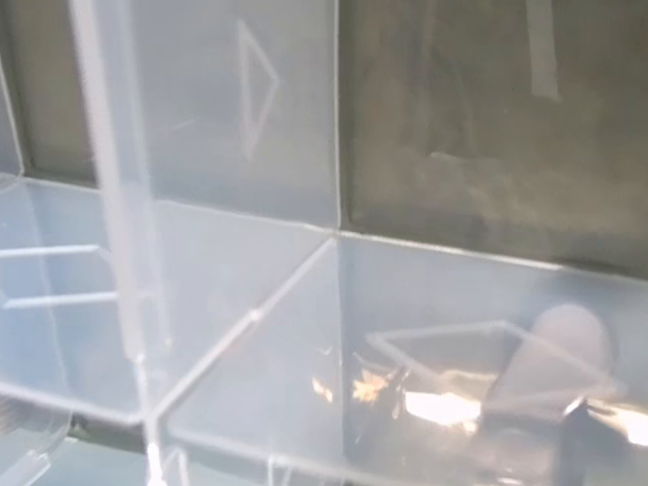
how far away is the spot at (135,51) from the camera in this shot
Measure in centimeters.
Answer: 7.1 centimeters
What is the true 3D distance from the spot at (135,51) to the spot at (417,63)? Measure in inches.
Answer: 2.1 inches
